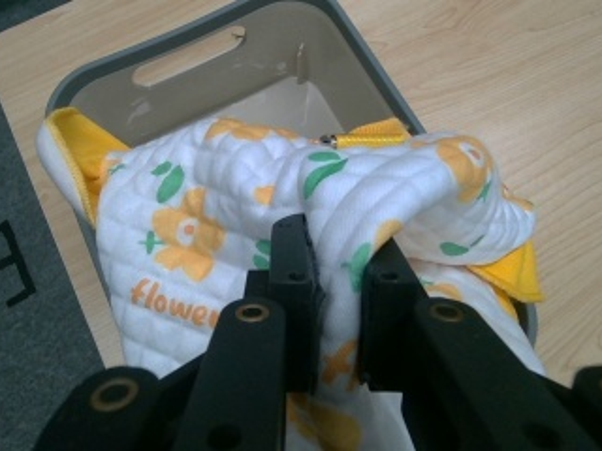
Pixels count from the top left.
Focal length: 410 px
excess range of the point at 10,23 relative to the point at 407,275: 980 mm
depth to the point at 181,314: 126 mm
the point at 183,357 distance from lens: 124 mm
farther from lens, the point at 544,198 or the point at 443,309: the point at 544,198
